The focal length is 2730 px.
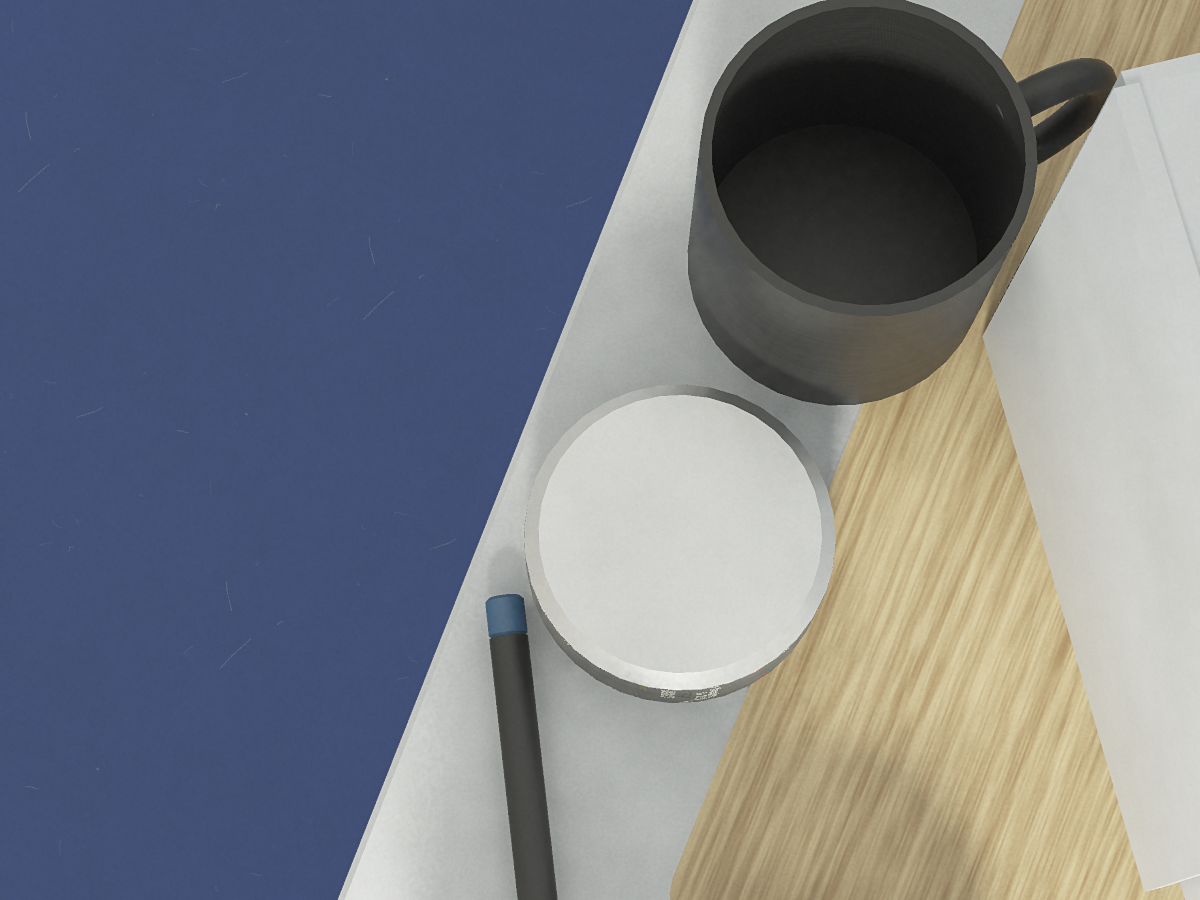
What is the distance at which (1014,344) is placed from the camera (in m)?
0.75

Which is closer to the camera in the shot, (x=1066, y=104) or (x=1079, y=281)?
(x=1079, y=281)

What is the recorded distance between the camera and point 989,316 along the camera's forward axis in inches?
31.10

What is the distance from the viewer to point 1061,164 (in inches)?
31.51

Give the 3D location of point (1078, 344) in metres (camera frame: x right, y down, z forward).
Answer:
(0.119, -0.026, 0.677)

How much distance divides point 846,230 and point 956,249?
0.03 meters

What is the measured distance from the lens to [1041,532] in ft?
2.54

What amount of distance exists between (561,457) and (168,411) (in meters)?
1.02

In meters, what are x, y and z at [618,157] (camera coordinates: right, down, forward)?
(0.012, -0.190, 1.773)

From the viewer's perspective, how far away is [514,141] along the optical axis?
177.5cm

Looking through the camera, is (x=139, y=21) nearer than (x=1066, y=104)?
No

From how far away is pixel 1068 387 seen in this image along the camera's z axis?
2.290ft

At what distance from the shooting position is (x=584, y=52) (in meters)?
1.79

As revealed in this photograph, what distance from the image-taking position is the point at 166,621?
67.11 inches

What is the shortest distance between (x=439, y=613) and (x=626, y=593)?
97.8 centimetres

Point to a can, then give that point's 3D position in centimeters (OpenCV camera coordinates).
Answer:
(678, 543), at (2.1, 2.5, 73.9)

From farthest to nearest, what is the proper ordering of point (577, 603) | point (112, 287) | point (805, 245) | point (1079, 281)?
1. point (112, 287)
2. point (805, 245)
3. point (577, 603)
4. point (1079, 281)

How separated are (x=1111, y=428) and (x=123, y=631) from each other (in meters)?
1.13
